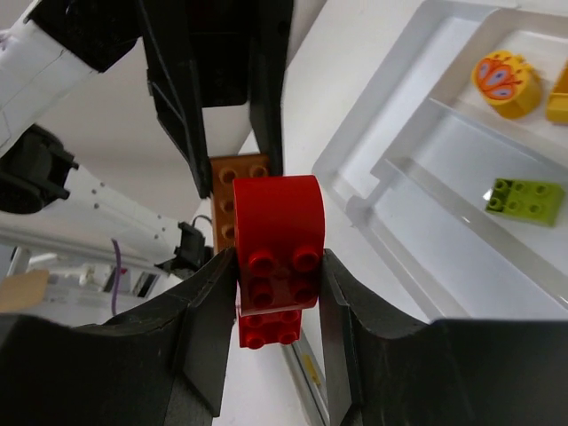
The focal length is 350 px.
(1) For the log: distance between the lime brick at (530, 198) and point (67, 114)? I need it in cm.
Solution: Around 77.5 cm
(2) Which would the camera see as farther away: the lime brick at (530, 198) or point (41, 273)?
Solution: Point (41, 273)
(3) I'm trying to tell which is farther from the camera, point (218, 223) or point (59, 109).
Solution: Point (59, 109)
